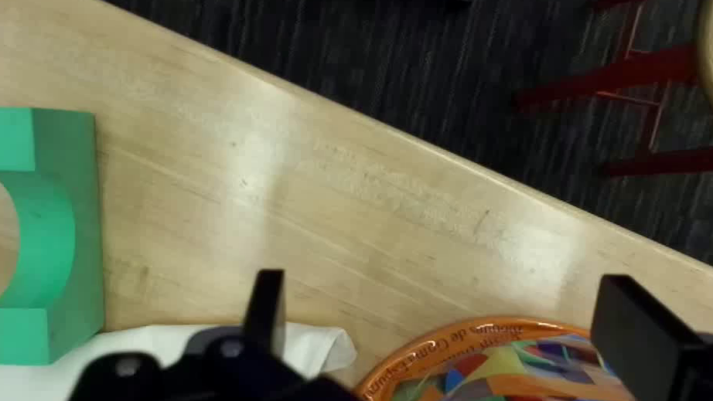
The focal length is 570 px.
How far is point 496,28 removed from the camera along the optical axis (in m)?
1.347

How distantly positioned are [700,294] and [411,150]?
0.735 ft

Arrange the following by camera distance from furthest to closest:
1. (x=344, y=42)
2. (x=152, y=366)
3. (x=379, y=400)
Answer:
(x=344, y=42), (x=379, y=400), (x=152, y=366)

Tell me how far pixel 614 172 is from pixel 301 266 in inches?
43.41

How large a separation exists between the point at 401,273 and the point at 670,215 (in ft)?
4.001

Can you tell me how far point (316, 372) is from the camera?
1.153ft

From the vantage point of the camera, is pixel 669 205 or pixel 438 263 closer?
pixel 438 263

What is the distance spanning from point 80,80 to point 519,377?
338 mm

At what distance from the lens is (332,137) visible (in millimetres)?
391

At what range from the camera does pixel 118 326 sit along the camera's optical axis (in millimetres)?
399

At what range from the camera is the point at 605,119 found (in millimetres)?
1366

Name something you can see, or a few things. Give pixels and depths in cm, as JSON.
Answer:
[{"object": "green arch", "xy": [56, 237], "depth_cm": 35.6}]

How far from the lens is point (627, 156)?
137.2 centimetres

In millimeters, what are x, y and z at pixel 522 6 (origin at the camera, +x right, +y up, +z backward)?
(380, 444, -1343)

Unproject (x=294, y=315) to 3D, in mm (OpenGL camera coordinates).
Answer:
(-44, -82, -399)

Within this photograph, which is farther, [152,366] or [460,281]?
[460,281]

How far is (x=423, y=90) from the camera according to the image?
53.41 inches

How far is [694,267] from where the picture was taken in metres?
0.396
